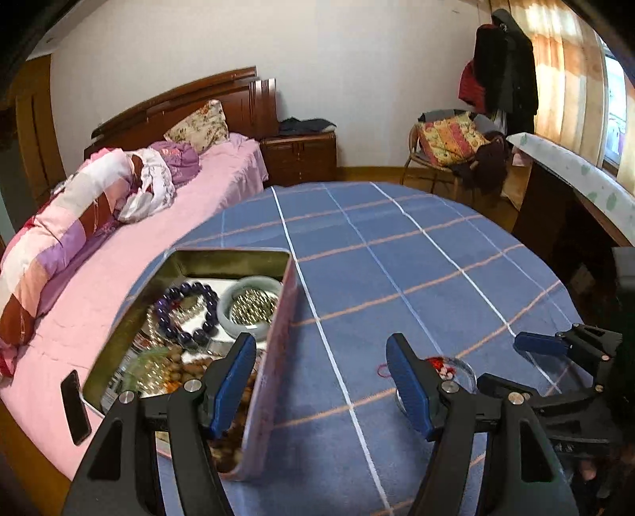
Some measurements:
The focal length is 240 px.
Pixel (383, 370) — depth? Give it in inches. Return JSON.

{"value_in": 7.1}

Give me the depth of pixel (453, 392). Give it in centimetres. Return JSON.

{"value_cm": 6.8}

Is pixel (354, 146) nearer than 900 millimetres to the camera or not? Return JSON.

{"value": false}

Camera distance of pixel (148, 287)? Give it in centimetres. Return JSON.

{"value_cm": 20.1}

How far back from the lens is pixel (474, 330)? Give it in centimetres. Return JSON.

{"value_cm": 19.7}

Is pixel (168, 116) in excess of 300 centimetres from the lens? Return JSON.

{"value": false}

